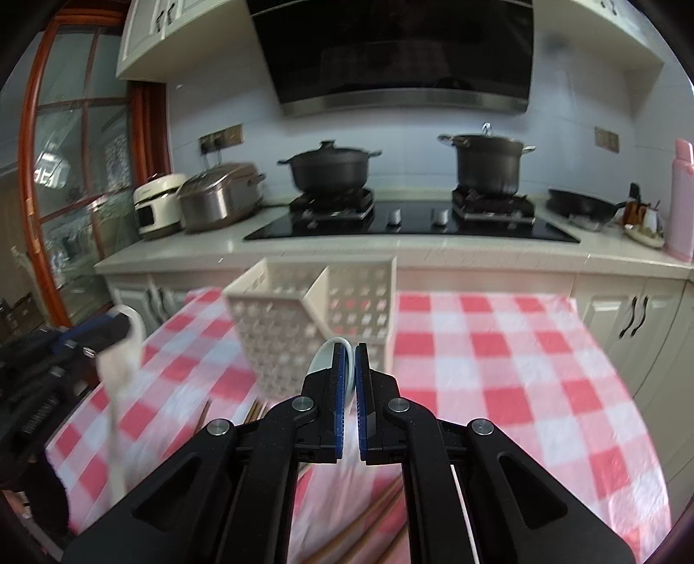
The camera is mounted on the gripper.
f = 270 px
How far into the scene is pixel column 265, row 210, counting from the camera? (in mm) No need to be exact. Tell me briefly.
About 1031 millimeters.

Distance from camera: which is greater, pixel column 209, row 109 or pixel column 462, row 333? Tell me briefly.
Pixel column 209, row 109 is further away.

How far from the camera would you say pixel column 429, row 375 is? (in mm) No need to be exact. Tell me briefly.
Roughly 308 millimeters.

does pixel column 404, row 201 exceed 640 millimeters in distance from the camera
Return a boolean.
True

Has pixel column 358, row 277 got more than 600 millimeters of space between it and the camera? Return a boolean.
False

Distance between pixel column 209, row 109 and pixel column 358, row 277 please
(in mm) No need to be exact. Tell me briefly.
Looks like 1257 millimeters.

